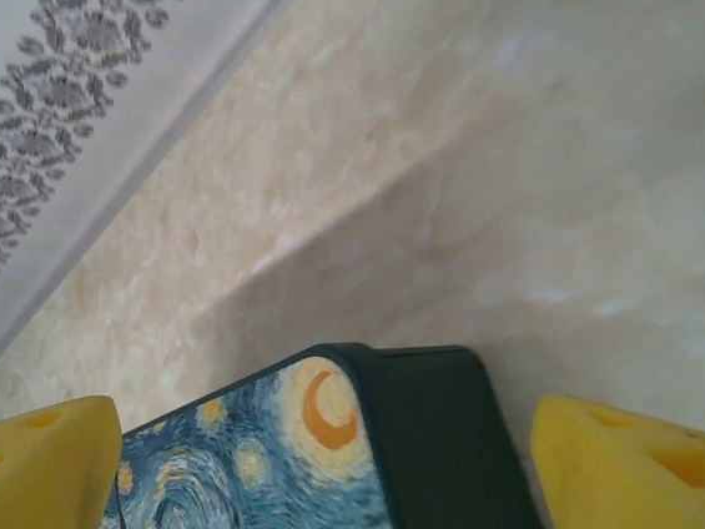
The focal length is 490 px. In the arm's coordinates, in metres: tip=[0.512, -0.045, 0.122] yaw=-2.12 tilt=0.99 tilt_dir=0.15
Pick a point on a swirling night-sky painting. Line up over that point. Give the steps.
Swirling night-sky painting: pixel (275, 454)
Spot straight below the gripper: (541, 390)
Offset right in the image ≈ -0.050 m
Offset up in the image ≈ -0.016 m
Image right, in the arm's axes = (cos(yaw), sin(yaw)) = (cos(-2.12), sin(-2.12)) = (-0.522, -0.853)
Image up, in the arm's axes = (-sin(yaw), cos(yaw)) = (0.853, -0.522)
Move = offset right × image right + offset up × image up = -0.050 × (-0.522, -0.853) + (-0.016) × (0.853, -0.522) = (0.012, 0.051) m
New position = tip + move = (0.512, -0.045) + (0.012, 0.051) = (0.524, 0.006) m
Distance to move = √(0.012² + 0.051²) = 0.052 m
Lined up already (within 0.02 m)? 0.052 ≥ 0.02, so no
